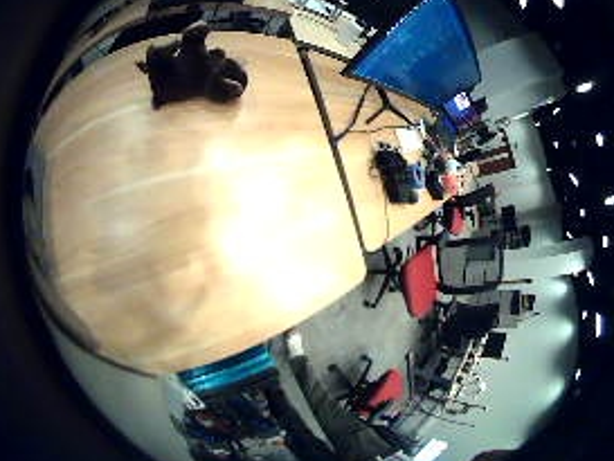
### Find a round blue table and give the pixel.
Not in this picture.

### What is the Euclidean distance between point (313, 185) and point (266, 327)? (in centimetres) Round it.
Approx. 30 centimetres.

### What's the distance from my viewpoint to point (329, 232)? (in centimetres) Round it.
Approx. 37 centimetres.

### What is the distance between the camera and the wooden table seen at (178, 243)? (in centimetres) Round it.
Approx. 24 centimetres.

